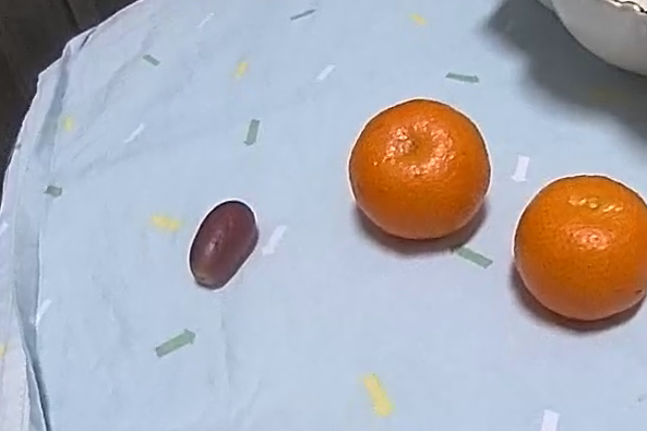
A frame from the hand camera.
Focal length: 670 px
**Question:** What's the camera depth reading for the bright orange mandarin located at (422, 171)?
**Answer:** The depth is 21.0 cm.

**Question:** Tell me how wide the bright orange mandarin located at (422, 171) is.
**Answer:** roughly 4.6 cm

